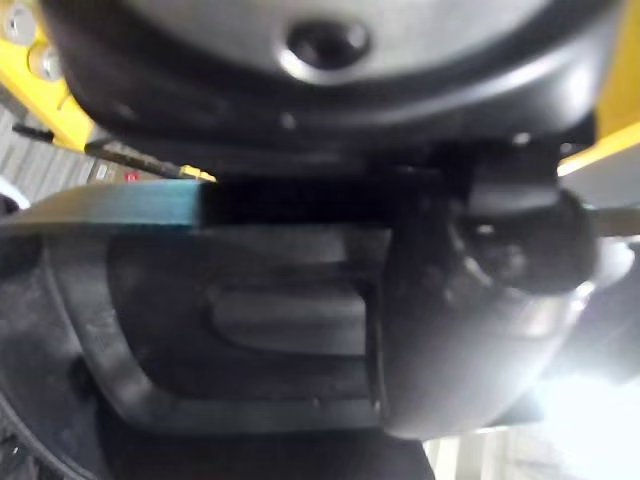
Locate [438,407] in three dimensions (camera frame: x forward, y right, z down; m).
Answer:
(0.068, 0.024, 0.034)

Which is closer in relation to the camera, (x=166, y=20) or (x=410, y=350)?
(x=166, y=20)

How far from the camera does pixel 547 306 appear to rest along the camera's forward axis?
0.043 meters

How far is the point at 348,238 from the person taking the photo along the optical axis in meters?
0.084

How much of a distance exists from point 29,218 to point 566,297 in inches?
4.52

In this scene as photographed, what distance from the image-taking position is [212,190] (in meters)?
0.085

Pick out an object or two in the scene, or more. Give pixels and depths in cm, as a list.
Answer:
- housing [250, 329]: 11.4 cm

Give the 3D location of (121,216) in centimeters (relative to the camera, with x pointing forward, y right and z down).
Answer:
(7.5, -5.3, -1.0)

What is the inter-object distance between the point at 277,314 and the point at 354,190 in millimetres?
59

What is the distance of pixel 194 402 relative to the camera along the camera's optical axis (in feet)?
0.471

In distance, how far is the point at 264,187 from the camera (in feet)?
0.256

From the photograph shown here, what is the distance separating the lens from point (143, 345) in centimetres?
12.3

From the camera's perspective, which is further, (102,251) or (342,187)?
(102,251)

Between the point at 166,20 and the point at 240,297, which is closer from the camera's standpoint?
the point at 166,20

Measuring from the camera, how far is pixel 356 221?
75 mm

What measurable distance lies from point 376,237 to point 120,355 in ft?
0.388

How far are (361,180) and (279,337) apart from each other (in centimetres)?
8.0

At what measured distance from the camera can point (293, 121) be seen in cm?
4.5
